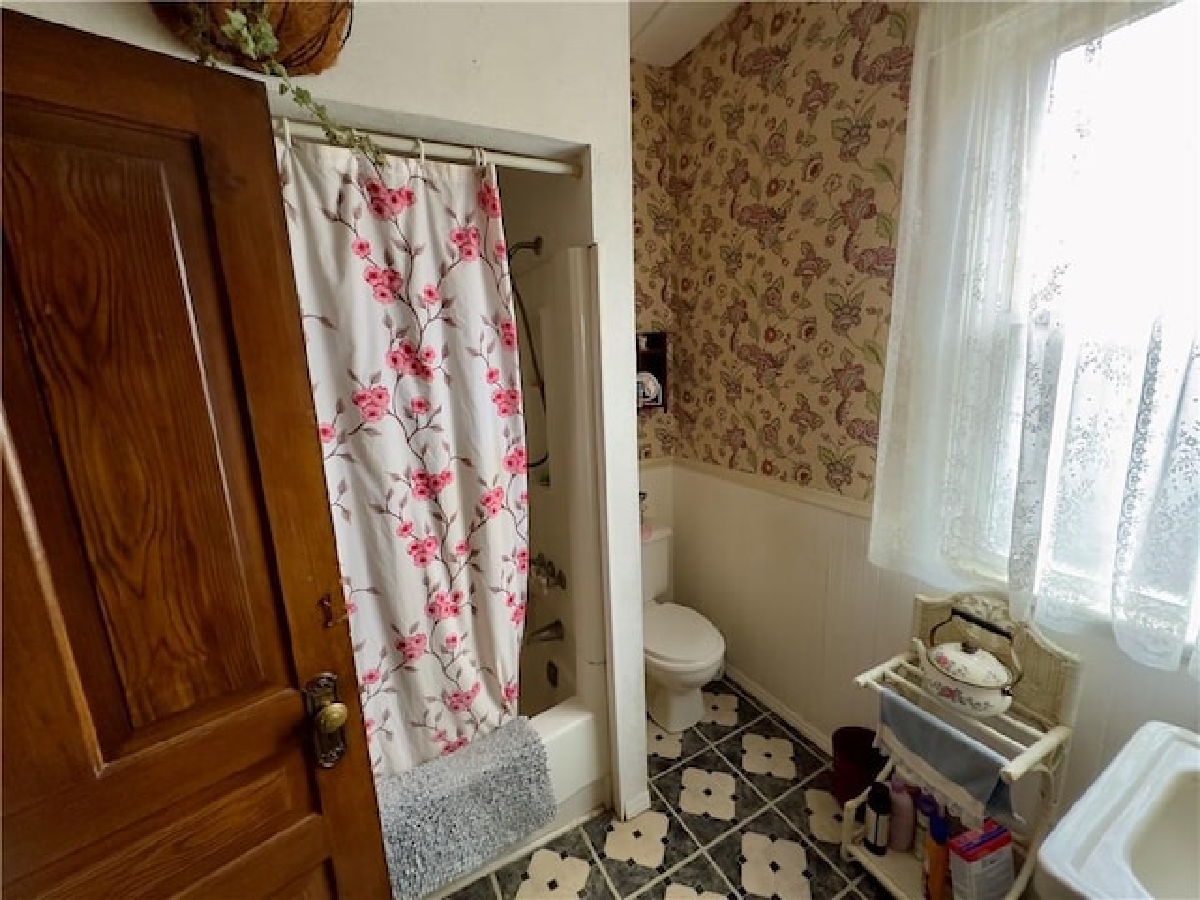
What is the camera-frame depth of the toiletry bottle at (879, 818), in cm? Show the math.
Edges: (878, 780), (876, 854)
Real span across the line of sight: about 21.5 cm
Span in the image = sqrt((878 - 876)^2 + (854 - 780)^2) = 74 px
Focal length: about 470 px
Depth = focal length * real span / span in the image = 470 * 21.5 / 74 = 136.6 cm
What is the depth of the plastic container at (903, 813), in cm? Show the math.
Edges: (896, 776), (897, 852)
Real span across the line of sight: about 22.1 cm
Span in the image = sqrt((897 - 896)^2 + (852 - 776)^2) = 76 px
Depth = focal length * real span / span in the image = 470 * 22.1 / 76 = 136.7 cm
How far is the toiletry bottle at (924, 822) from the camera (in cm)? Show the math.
Edges: (925, 792), (920, 863)
Real span across the line of sight: about 20.6 cm
Span in the image = sqrt((925 - 920)^2 + (863 - 792)^2) = 71 px
Depth = focal length * real span / span in the image = 470 * 20.6 / 71 = 136.4 cm
